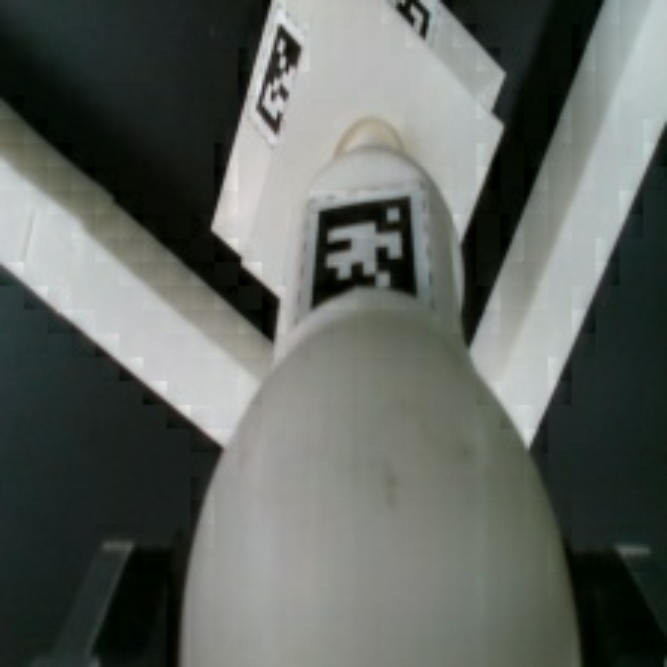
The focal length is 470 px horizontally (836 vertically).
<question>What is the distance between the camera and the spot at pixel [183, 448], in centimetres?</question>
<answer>The spot at pixel [183, 448] sits about 21.5cm away.</answer>
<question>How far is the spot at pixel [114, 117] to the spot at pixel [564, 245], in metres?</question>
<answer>My estimate is 0.176m.</answer>
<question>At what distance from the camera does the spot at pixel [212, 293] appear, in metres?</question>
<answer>It's 0.200m away.</answer>
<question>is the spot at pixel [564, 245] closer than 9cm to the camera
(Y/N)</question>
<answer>N</answer>
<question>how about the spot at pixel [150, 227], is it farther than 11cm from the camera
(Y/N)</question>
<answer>Y</answer>
